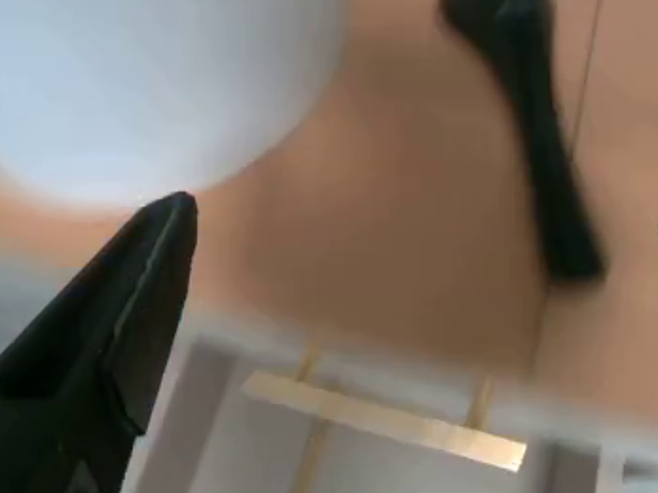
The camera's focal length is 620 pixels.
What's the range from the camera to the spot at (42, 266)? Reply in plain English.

It's about 0.246 meters away.

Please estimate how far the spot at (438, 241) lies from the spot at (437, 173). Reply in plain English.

Somewhere around 0.030 meters.

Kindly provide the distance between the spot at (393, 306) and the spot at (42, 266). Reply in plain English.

It's about 0.134 meters.

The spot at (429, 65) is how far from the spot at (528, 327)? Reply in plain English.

The distance is about 0.120 meters.

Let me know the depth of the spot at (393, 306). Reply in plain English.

Roughly 0.231 meters.

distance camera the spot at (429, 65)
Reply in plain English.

Roughly 0.266 meters from the viewpoint.

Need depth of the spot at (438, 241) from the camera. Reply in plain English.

About 0.238 meters from the camera.

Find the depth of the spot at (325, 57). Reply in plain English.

Looks like 0.252 meters.

